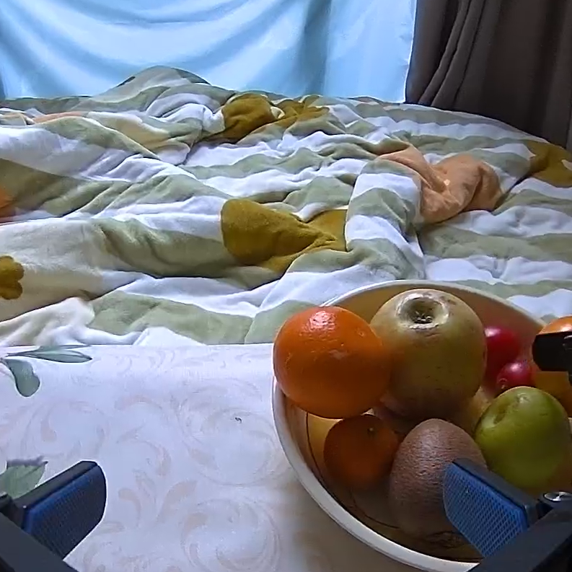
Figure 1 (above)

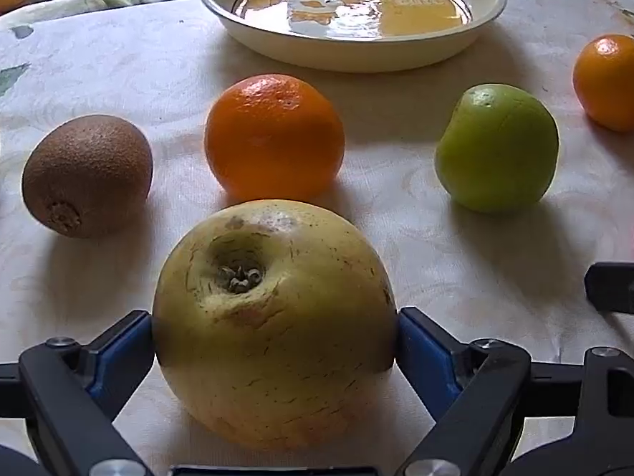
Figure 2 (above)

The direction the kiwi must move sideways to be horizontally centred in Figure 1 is left.
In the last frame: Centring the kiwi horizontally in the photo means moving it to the right.
